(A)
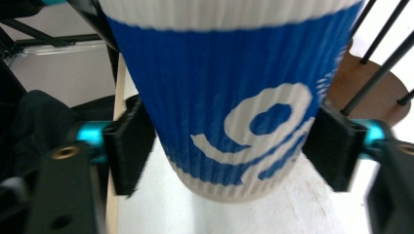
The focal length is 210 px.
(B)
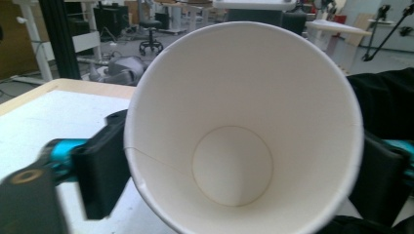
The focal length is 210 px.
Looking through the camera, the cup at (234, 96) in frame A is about 5.5 cm away.
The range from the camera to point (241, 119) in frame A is 6.1 cm.
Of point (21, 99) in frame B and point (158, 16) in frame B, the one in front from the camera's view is point (21, 99) in frame B.
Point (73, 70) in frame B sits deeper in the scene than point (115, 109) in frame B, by 75.2 cm.
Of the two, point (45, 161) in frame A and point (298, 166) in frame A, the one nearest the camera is point (45, 161) in frame A.
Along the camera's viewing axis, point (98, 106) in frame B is 45.2 cm out.
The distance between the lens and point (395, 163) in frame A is 6.3 cm.
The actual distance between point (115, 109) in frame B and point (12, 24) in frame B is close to 216.0 cm.
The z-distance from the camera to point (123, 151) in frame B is 7.9 cm.
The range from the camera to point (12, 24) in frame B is 181.4 cm.
